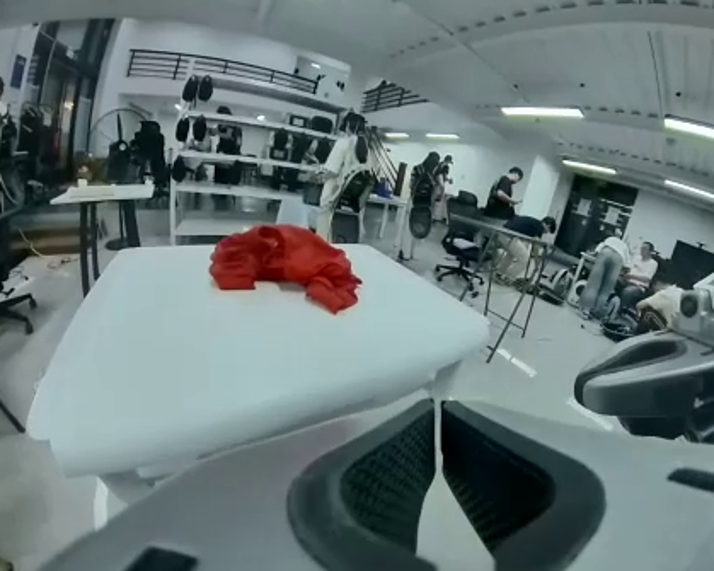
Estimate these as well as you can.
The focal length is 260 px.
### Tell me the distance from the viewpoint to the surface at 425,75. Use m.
3.3m

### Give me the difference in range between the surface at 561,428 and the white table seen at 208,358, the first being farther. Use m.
0.7m

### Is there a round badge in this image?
No

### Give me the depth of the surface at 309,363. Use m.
0.4m

